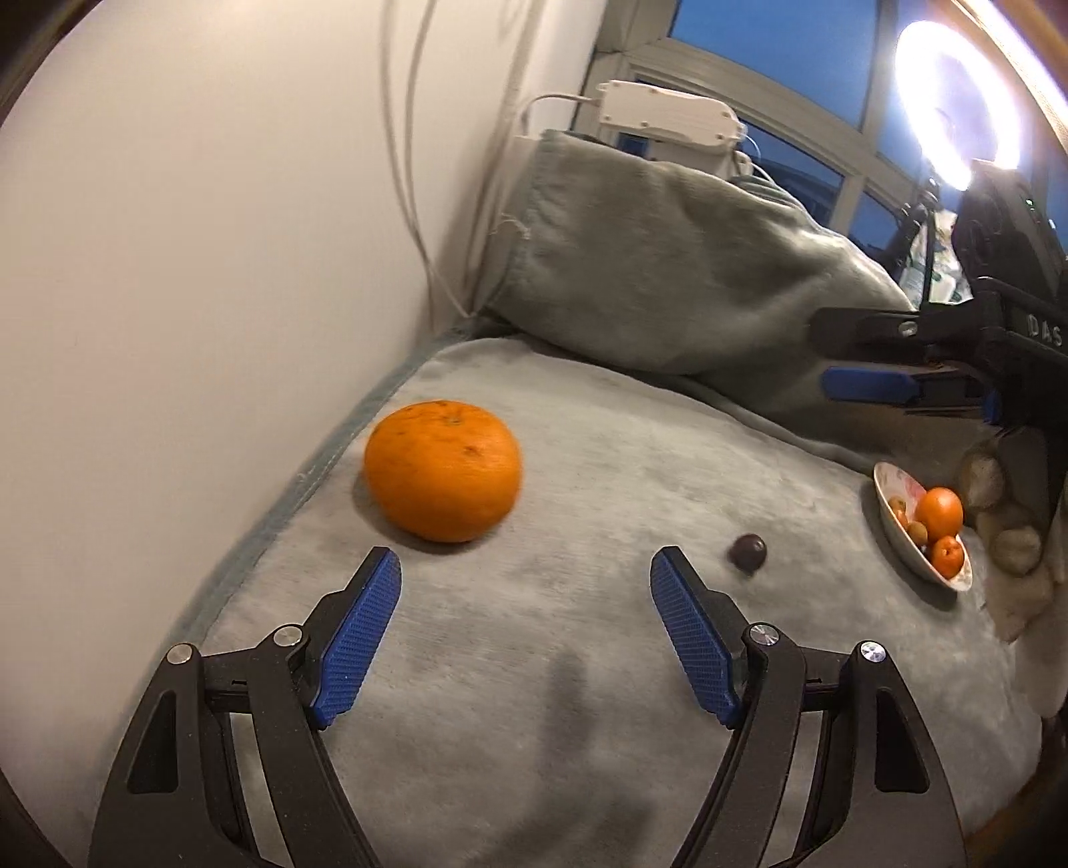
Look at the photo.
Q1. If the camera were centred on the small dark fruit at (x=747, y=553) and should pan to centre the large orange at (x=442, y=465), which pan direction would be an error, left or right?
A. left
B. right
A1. B

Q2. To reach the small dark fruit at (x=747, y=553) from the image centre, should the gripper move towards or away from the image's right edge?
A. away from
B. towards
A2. B

